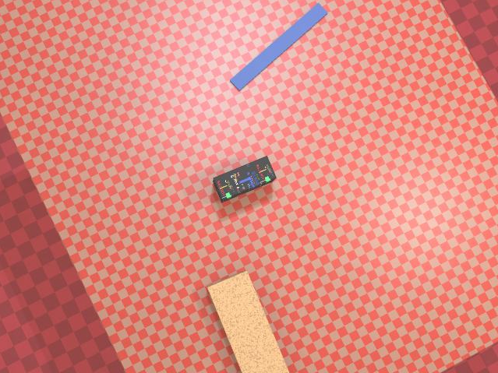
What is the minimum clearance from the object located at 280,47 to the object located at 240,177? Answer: 12.9 cm
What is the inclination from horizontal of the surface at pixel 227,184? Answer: 0°
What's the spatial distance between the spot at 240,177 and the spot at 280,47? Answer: 25.2 cm
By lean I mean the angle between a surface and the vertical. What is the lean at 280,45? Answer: 90°
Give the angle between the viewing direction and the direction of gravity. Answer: 7°
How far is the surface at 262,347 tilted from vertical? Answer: 90°
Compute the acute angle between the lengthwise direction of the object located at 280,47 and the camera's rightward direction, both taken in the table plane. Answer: 42°
